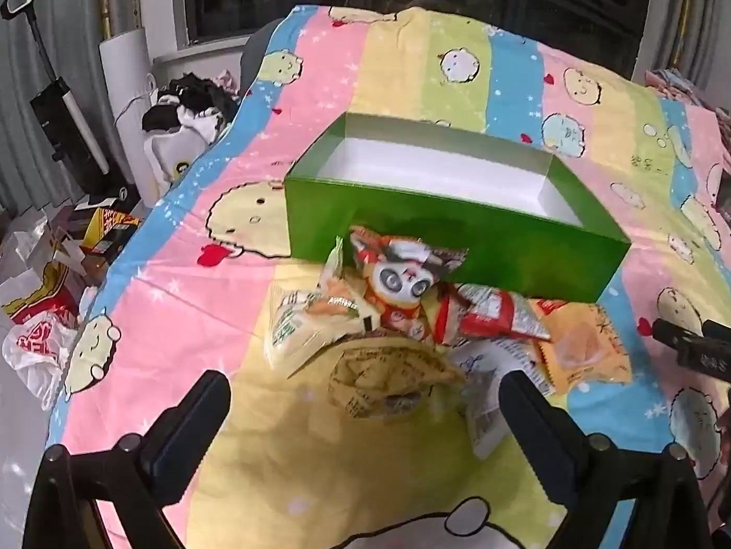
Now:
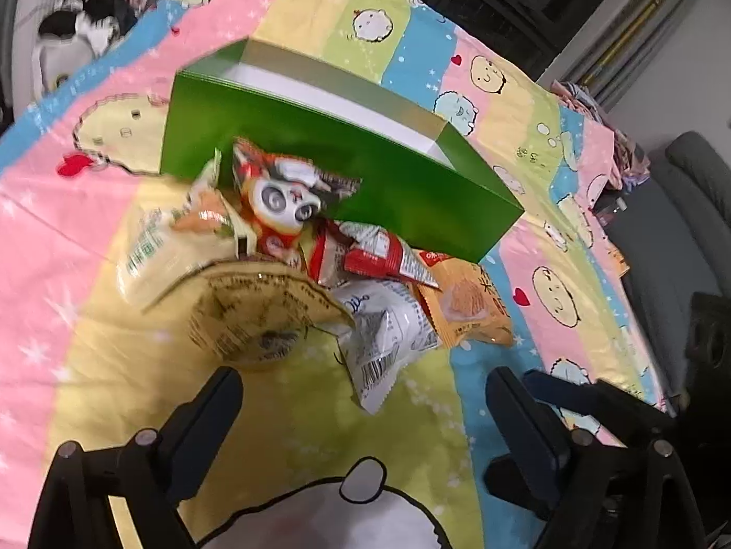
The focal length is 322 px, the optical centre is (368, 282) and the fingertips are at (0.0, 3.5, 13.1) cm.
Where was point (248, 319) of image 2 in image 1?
[375, 385]
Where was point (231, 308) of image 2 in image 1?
[362, 375]
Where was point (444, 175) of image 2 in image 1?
[551, 228]
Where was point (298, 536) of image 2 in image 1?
out of view
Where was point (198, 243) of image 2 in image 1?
[331, 322]
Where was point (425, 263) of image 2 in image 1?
[541, 313]
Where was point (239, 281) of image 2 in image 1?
[367, 354]
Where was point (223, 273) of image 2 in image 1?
[353, 348]
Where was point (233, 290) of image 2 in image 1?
[362, 361]
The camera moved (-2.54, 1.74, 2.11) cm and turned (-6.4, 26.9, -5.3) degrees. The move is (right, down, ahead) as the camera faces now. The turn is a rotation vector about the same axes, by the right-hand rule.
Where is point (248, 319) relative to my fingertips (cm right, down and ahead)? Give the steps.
In image 1: (375, 385)
Lens distortion: too large to triangulate
Depth: about 13.0 cm
Right of the camera: about -5.1 cm
Down from the camera: about 1.6 cm
Offset = (right, down, depth) - fingertips = (-5.1, 1.6, 13.0) - (0.0, 3.5, 13.1) = (-5.1, -1.9, -0.1) cm
Would closing now pinch that exact spot? no
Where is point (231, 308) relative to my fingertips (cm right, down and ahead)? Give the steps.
In image 1: (362, 375)
Lens distortion: too large to triangulate
Depth: about 13.3 cm
Right of the camera: about -6.1 cm
Down from the camera: about 1.1 cm
Offset = (right, down, depth) - fingertips = (-6.1, 1.1, 13.3) - (0.0, 3.5, 13.1) = (-6.1, -2.4, 0.2) cm
Would closing now pinch that exact spot? no
